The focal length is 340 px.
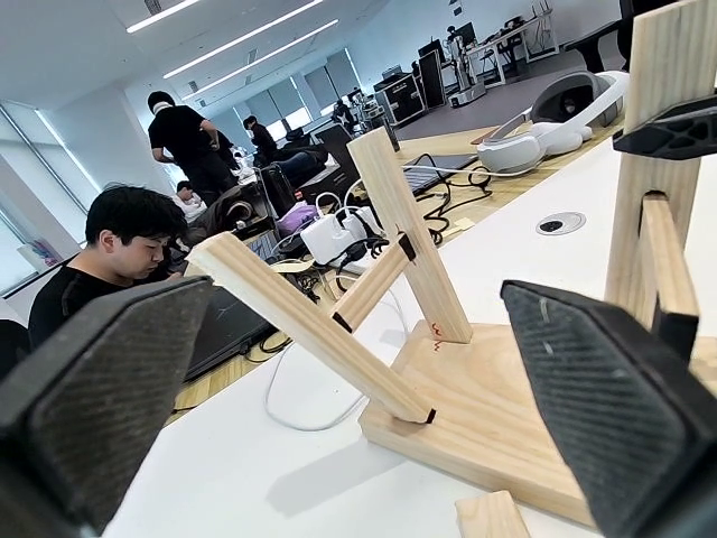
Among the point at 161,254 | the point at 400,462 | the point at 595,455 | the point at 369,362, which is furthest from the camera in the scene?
the point at 161,254

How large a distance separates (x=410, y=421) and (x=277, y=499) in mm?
159

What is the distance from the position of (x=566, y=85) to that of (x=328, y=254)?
0.597 metres

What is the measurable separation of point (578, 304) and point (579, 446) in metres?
0.027

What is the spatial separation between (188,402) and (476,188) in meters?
0.689

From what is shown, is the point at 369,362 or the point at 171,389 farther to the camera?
the point at 369,362

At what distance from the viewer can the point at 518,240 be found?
0.494 meters

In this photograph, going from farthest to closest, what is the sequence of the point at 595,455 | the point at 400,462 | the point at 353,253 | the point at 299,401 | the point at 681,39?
the point at 353,253 > the point at 299,401 > the point at 400,462 > the point at 681,39 > the point at 595,455

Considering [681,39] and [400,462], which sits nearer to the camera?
[681,39]

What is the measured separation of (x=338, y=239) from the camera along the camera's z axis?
0.658 metres

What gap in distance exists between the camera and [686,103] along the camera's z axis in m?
0.162

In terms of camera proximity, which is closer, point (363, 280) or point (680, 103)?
point (680, 103)

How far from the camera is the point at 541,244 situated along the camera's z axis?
0.460m

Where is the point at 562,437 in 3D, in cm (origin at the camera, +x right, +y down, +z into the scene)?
(4.3, 3.3, 7.1)

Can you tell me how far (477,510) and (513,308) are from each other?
0.200 meters

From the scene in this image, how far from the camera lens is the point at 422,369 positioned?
1.072 feet

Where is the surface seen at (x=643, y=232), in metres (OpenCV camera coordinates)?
(0.148, -0.023, 0.175)

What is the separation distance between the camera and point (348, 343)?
22.6 centimetres

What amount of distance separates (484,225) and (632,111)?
0.409 m

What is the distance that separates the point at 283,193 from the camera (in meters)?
1.152

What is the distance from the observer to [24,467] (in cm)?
4.3

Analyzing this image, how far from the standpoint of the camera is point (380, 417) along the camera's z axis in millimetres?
309

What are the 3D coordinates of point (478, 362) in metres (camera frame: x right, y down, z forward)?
(0.110, 0.076, 0.303)
